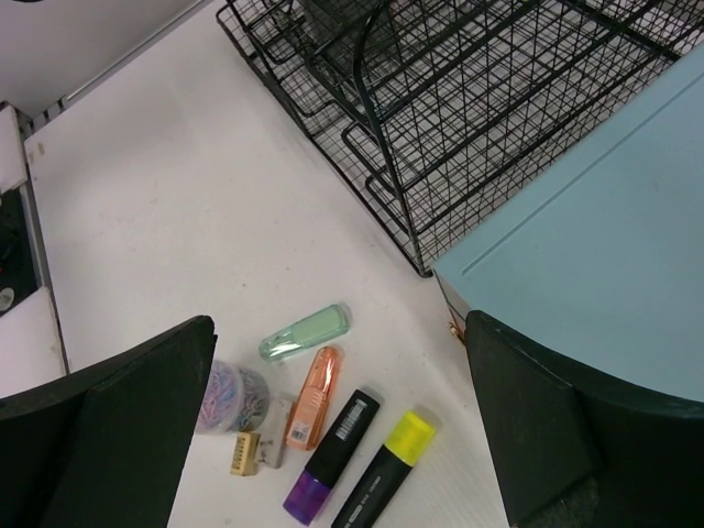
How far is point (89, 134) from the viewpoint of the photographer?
61.6 cm

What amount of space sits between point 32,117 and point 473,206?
758 millimetres

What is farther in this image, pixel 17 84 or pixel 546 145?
pixel 17 84

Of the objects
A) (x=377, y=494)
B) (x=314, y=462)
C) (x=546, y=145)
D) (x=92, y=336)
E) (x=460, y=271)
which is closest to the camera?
(x=460, y=271)

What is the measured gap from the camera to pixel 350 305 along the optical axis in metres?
0.39

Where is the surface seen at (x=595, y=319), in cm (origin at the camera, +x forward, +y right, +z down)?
(19.3, 10.8, 2.4)

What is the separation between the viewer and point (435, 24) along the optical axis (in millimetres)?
485

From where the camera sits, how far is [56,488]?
7.1cm

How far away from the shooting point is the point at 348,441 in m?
0.34

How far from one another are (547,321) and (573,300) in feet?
0.05

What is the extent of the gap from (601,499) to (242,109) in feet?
1.81

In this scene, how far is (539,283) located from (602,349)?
0.04 meters

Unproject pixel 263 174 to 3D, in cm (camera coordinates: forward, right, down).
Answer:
(48.5, -10.1, -10.3)

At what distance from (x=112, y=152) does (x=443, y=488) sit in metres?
0.57

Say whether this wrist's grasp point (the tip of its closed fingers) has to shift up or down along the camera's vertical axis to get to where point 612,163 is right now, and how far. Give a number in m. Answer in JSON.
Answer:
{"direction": "up", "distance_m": 0.072}

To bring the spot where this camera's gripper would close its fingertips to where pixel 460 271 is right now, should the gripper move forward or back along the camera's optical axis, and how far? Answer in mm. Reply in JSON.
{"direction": "forward", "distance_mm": 70}

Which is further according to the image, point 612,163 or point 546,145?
point 546,145

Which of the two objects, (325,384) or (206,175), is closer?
(325,384)

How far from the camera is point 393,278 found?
390 millimetres

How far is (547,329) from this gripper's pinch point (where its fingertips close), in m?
0.11

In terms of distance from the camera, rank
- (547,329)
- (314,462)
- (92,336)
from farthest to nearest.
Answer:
(92,336) > (314,462) > (547,329)

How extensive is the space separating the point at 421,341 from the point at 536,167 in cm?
18.6

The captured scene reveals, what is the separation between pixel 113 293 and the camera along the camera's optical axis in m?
0.49

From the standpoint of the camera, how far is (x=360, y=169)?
17.56 inches

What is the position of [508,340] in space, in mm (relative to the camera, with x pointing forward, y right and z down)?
(113, 40, 19)

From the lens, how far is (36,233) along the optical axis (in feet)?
1.85

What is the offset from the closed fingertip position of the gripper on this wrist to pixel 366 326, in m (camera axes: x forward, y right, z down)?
(0.231, 0.016, 0.032)
